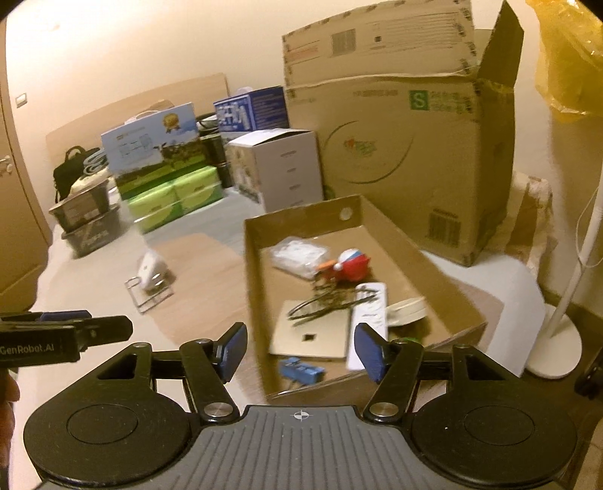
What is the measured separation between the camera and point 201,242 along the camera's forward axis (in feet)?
1.860

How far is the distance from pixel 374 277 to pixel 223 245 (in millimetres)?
301

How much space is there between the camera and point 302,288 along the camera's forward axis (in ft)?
1.295

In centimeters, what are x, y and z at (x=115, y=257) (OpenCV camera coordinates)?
(-45.1, -0.9, 58.4)

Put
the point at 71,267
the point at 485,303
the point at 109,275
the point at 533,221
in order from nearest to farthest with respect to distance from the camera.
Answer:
1. the point at 485,303
2. the point at 533,221
3. the point at 109,275
4. the point at 71,267

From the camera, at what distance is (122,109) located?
131.3cm

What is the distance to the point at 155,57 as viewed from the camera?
131.9cm

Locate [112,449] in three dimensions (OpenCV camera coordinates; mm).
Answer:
(-37, 37, 37)

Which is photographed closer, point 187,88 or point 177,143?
point 177,143

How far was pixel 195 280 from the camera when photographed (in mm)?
453

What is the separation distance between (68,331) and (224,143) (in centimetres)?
71.2

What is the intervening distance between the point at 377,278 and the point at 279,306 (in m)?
0.141

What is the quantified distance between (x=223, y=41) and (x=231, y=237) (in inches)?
70.55

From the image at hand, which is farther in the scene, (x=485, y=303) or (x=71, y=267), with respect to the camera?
(x=71, y=267)

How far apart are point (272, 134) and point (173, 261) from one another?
1.006 feet

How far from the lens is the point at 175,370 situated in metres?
0.082

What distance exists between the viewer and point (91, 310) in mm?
423

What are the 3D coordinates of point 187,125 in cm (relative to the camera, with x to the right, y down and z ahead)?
(-31.0, -37.3, 66.9)

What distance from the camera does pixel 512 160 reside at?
40.7cm

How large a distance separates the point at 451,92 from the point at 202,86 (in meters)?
1.879

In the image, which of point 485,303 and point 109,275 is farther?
point 109,275

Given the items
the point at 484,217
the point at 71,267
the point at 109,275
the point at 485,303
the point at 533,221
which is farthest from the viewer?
the point at 71,267

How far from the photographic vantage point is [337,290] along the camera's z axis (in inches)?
14.03
